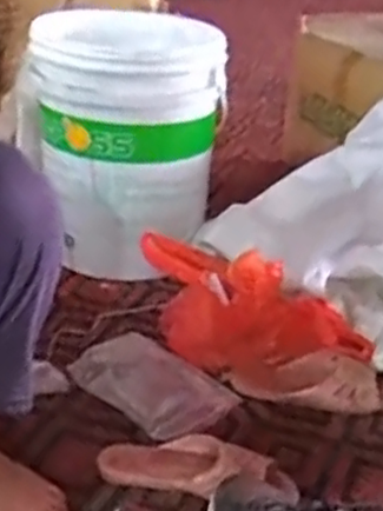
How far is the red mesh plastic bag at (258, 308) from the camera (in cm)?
110.0
